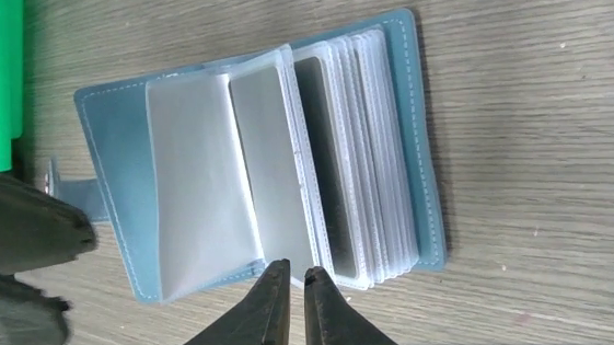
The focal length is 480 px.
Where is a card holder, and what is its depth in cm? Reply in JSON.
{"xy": [199, 163], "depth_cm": 20.7}
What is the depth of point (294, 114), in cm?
16.5
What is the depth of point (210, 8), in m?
0.227
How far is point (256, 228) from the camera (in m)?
0.224
